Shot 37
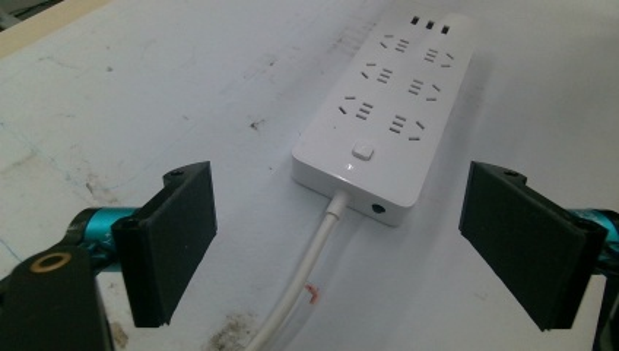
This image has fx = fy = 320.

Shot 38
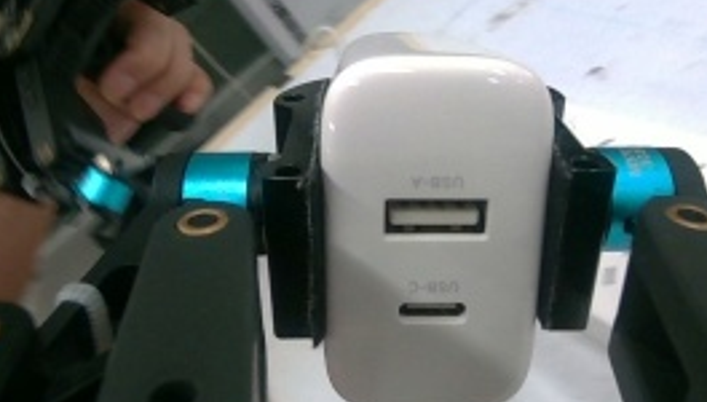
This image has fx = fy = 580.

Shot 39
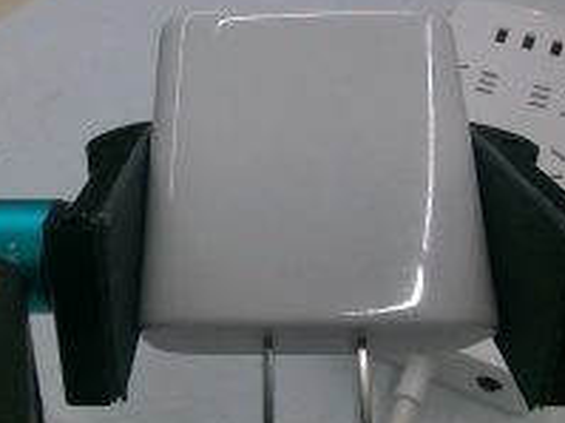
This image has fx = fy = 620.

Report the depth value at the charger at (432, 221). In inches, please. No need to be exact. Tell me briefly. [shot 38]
It's about 4 inches away.
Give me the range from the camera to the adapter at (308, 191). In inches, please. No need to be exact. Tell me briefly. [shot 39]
The adapter at (308, 191) sits about 4 inches away.
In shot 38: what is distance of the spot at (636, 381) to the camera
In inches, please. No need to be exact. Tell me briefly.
Depth: 3 inches.
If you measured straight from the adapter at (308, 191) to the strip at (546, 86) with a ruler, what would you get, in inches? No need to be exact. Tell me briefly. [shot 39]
Close to 10 inches.
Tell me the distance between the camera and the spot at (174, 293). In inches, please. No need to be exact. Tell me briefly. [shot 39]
It's about 3 inches away.
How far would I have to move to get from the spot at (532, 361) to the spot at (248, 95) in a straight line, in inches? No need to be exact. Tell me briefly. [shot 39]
2 inches
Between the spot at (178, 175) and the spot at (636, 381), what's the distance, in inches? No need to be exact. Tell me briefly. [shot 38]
Somewhere around 3 inches.
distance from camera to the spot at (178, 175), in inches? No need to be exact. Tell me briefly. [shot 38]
The spot at (178, 175) sits about 4 inches away.
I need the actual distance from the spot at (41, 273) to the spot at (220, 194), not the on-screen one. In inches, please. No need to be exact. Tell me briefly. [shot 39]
Roughly 1 inch.
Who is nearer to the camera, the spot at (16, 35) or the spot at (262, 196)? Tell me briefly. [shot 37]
The nearer one is the spot at (262, 196).
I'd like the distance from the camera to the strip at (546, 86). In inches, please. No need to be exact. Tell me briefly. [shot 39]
Around 12 inches.
